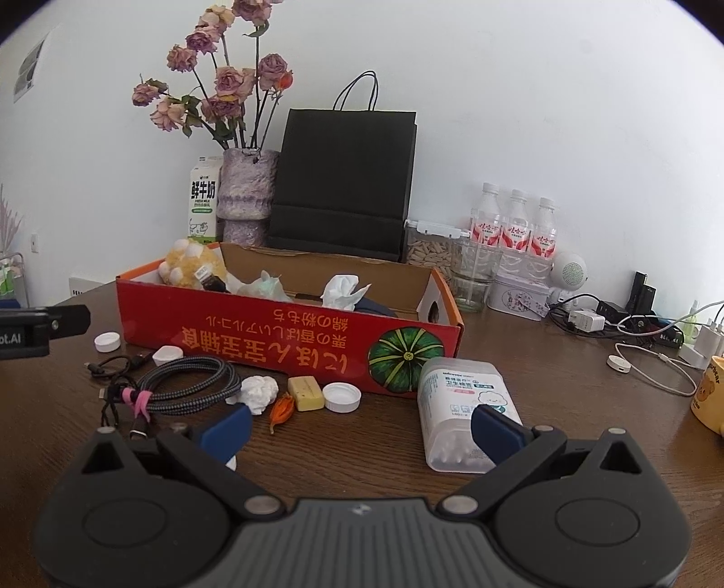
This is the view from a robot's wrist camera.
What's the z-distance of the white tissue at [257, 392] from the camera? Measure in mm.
about 230 millimetres

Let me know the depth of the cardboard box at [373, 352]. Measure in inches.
about 10 inches

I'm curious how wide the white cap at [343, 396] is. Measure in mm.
about 28 millimetres

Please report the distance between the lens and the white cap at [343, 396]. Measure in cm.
about 25 centimetres

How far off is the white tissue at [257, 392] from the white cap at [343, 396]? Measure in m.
about 0.06 metres

